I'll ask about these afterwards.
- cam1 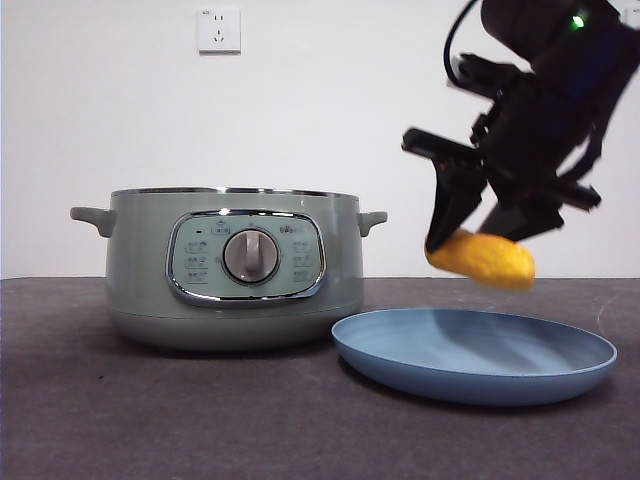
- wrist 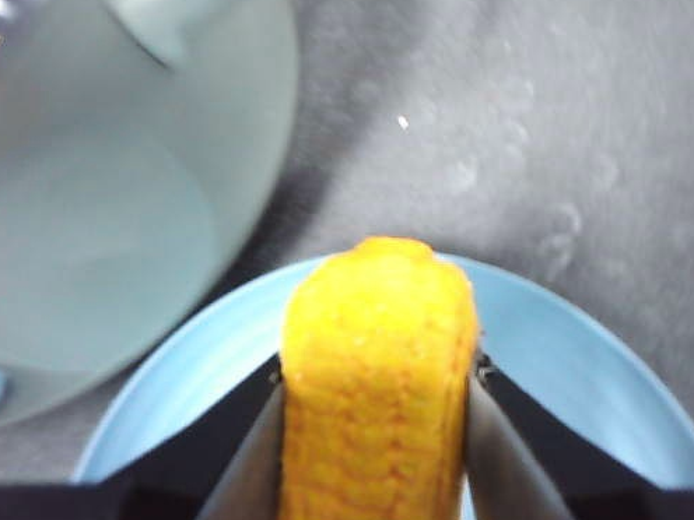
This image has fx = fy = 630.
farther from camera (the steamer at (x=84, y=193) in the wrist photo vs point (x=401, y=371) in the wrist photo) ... The steamer at (x=84, y=193) in the wrist photo
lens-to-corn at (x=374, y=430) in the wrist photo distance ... 0.104 meters
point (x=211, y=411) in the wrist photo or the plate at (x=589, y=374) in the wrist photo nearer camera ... Point (x=211, y=411) in the wrist photo
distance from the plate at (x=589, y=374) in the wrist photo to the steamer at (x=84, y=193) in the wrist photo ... 0.152 meters
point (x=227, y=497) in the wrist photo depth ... 0.087 meters
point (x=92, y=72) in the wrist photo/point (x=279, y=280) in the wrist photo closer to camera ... Point (x=92, y=72) in the wrist photo
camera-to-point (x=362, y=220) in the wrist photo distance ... 0.242 meters
